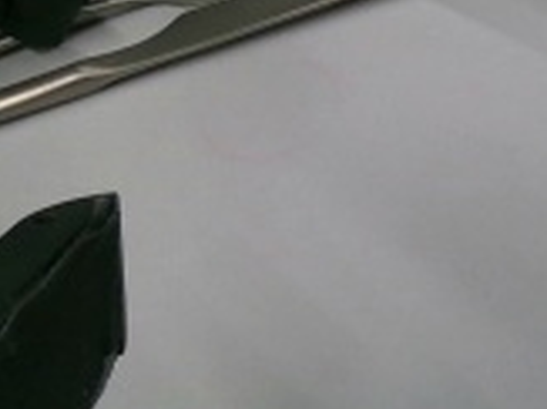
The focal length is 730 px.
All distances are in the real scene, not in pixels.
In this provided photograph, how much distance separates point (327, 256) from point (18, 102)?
11.2 cm

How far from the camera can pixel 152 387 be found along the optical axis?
0.510ft

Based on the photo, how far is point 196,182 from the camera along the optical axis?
190 millimetres

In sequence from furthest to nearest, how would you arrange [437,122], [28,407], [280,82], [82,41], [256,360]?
[82,41] → [280,82] → [437,122] → [256,360] → [28,407]

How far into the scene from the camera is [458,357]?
143mm

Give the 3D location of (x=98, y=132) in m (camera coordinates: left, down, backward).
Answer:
(0.049, -0.021, -0.211)

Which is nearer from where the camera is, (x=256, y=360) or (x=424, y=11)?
(x=256, y=360)

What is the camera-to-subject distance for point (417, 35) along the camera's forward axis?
206 millimetres

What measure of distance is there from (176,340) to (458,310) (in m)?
0.06

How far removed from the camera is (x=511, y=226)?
15.8cm

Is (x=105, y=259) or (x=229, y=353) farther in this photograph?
(x=229, y=353)

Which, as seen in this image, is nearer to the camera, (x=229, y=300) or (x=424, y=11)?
(x=229, y=300)

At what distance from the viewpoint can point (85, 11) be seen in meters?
0.24

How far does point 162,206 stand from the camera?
0.19 meters

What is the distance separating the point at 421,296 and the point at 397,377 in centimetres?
1.9

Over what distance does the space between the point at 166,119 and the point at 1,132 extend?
52mm

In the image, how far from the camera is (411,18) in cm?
21.2

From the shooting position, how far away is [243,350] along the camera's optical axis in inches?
6.13

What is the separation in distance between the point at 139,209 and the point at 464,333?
88 millimetres

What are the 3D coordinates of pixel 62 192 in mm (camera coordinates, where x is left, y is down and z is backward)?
(56, -3, -200)

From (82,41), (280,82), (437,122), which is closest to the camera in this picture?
(437,122)

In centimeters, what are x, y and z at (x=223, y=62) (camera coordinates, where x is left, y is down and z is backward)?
(1.5, -4.3, -21.9)
